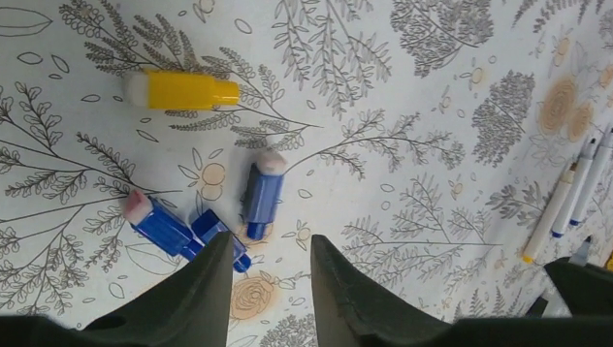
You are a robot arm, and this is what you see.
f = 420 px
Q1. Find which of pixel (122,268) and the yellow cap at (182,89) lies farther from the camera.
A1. pixel (122,268)

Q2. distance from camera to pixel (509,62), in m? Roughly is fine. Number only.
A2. 0.26

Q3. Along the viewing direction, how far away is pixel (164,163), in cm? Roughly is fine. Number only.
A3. 16

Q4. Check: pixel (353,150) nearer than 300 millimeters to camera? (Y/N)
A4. Y

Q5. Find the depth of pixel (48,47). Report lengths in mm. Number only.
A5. 131

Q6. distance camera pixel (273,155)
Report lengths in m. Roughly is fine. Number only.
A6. 0.18

